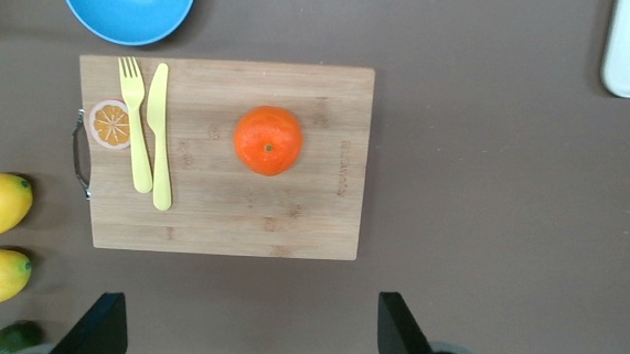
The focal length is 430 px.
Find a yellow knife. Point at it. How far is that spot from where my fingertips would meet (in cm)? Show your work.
Where the fingertips would meet: at (253, 302), depth ≈ 16.4 cm
Yellow knife: at (158, 90), depth ≈ 48.5 cm
Forward = object depth - fingertip depth = 48.5 - 16.4 = 32.1 cm
Right of the fingertips ≈ -12.8 cm
Down from the fingertips ≈ -11.8 cm
Straight-line distance = √(forward² + right² + down²) = √(32.1² + (-12.8)² + (-11.8)²) = 36.5 cm
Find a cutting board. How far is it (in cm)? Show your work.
Position in the image: (300, 213)
Edges: (90, 150), (365, 164)
Apparent size = √((365 - 90)² + (164 - 150)²) = 275 px
Real size ≈ 32.7 cm
Distance from the camera = focal length × real size / apparent size = 430 × 32.7 / 275 = 51.1 cm
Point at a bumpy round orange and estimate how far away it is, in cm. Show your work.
Position in the image: (268, 138)
Edges: (244, 164), (293, 115)
Apparent size = √((293 - 244)² + (164 - 115)²) = 69 px
Real size ≈ 7.2 cm
Distance from the camera = focal length × real size / apparent size = 430 × 7.2 / 69 = 44.9 cm
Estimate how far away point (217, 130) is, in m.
0.499
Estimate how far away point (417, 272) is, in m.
0.554
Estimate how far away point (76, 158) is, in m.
0.515
